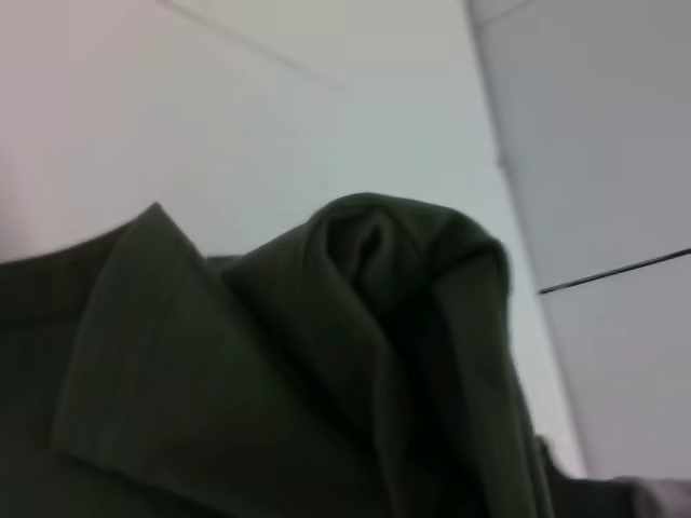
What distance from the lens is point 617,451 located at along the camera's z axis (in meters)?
0.777

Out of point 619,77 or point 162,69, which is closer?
point 162,69

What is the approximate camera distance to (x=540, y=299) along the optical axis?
829mm

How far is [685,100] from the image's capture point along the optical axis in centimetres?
74.0

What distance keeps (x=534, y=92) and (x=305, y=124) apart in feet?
1.445

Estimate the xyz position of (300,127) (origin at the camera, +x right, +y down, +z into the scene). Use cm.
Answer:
(-2.9, -10.4, 50.5)

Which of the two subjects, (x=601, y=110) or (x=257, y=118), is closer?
(x=257, y=118)

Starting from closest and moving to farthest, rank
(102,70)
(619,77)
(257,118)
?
1. (102,70)
2. (257,118)
3. (619,77)

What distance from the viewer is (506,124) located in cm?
85.7

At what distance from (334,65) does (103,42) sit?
25.9 centimetres

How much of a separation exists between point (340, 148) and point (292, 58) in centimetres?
8.1

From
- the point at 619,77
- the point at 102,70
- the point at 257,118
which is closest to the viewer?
the point at 102,70

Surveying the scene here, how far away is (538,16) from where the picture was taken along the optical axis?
837mm

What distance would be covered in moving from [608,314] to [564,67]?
12.09 inches

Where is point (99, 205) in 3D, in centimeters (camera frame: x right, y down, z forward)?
(-11.7, -2.8, 32.5)

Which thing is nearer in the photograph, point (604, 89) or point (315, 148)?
point (315, 148)

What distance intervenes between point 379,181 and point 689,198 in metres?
0.381

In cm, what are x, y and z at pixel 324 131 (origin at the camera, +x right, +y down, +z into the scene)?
(-1.1, -10.8, 53.4)

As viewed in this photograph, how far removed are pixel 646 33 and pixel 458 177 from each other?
270mm

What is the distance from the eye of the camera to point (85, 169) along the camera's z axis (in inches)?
12.75

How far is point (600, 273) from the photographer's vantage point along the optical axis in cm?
78.8

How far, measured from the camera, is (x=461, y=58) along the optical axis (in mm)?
898

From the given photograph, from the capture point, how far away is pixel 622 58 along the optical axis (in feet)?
2.555
